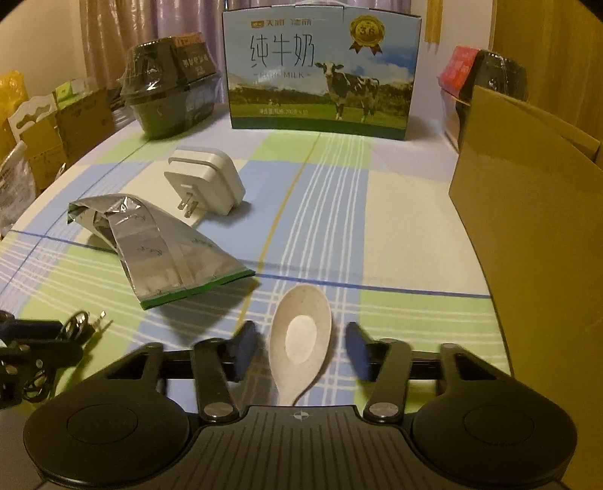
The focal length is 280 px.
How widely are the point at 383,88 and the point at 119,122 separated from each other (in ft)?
4.27

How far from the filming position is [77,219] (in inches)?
7.38

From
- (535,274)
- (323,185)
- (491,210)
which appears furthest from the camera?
(323,185)

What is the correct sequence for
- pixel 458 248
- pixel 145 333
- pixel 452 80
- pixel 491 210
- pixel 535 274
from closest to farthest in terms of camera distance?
pixel 535 274 < pixel 145 333 < pixel 491 210 < pixel 458 248 < pixel 452 80

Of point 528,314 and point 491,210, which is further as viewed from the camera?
point 491,210

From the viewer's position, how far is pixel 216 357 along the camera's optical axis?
0.09 meters

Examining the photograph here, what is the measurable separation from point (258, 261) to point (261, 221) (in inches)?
1.88

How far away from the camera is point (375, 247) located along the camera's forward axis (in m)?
0.22

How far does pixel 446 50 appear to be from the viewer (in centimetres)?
54.7

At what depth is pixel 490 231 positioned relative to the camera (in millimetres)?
188

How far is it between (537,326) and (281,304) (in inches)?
5.94

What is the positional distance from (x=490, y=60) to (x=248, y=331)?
1.386ft

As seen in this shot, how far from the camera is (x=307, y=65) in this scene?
12.54 inches

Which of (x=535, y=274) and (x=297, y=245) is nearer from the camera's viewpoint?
(x=535, y=274)

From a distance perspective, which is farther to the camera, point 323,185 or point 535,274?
point 323,185

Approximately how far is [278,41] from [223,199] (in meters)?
0.26

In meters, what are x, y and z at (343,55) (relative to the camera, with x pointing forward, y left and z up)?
(0.301, -0.056, 0.273)

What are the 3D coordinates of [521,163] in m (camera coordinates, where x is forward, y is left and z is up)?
(0.137, -0.146, 0.065)

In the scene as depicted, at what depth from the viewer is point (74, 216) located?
0.18 meters

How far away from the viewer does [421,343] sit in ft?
0.52

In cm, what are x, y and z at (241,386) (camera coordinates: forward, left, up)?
(14.3, 3.3, -7.0)

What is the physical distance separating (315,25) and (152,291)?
366mm

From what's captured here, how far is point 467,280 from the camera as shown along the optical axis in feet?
0.64
